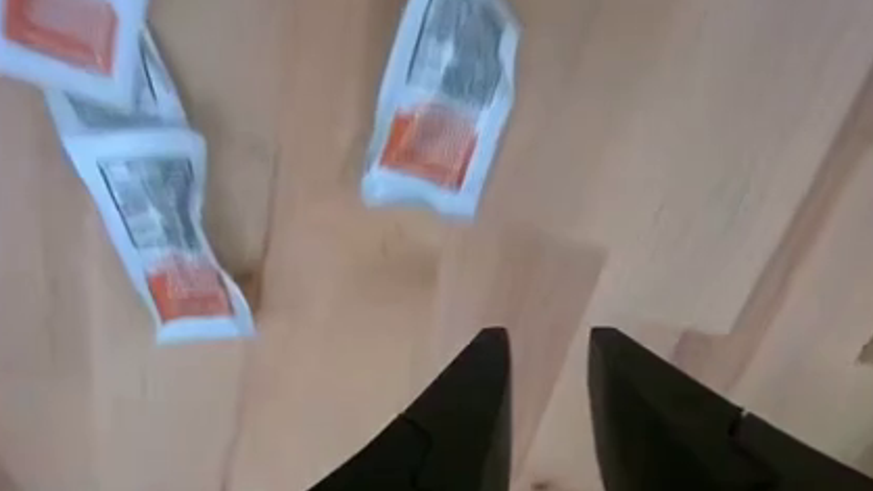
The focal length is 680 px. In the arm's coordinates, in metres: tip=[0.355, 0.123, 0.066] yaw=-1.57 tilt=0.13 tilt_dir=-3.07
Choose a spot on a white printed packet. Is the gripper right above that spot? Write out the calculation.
White printed packet: pixel (445, 95)
Going straight down, the gripper lands at: (539, 189)
Error right in the picture ≈ -0.022 m
Error up in the picture ≈ 0.026 m
Picture right, in the arm's axes = (cos(yaw), sin(yaw)) = (cos(-1.57), sin(-1.57)) = (0.001, -1.000)
Picture up, in the arm's axes = (-sin(yaw), cos(yaw)) = (1.000, 0.001)
Move = error right × picture right + error up × picture up = -0.022 × (0.001, -1.000) + 0.026 × (1.000, 0.001) = (0.026, 0.022) m
New position = tip + move = (0.355, 0.123) + (0.026, 0.022) = (0.381, 0.145) m
Length of the move = √(0.026² + 0.022²) = 0.034 m
Lined up (within 0.02 m)? 0.034 ≥ 0.02, so no
